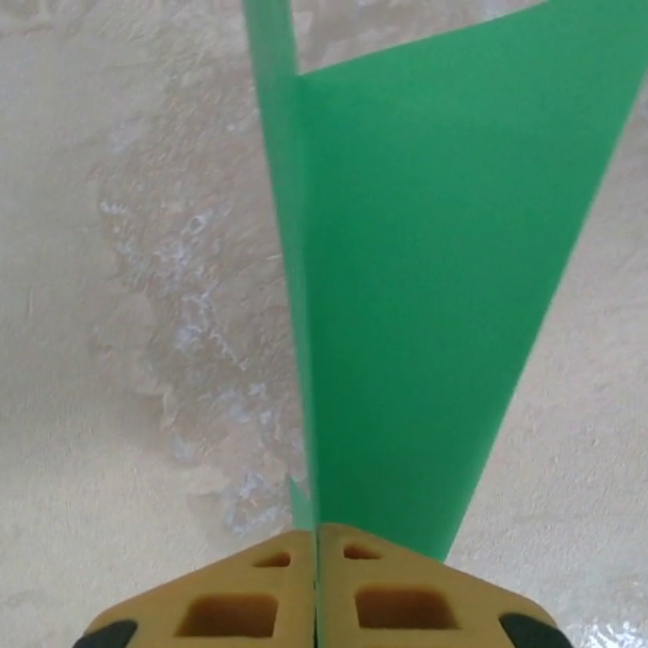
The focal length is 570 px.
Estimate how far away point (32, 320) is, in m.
0.21
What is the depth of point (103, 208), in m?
0.21
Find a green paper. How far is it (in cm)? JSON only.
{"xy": [439, 163], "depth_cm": 20.9}
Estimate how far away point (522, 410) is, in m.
0.19
